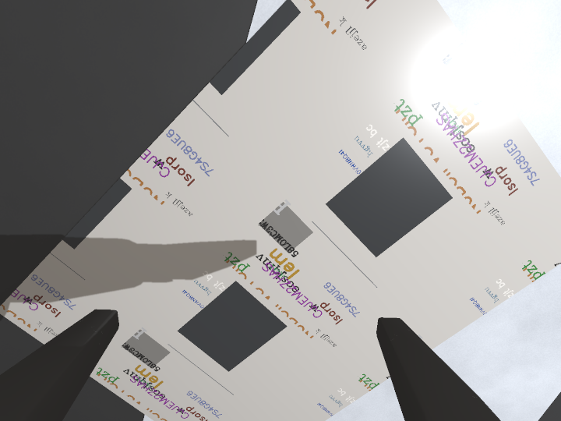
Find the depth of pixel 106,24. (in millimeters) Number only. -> 170
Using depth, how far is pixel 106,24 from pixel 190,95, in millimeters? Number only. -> 49
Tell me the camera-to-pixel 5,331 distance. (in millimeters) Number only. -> 231
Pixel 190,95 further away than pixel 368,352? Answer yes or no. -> No
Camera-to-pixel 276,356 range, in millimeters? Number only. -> 237
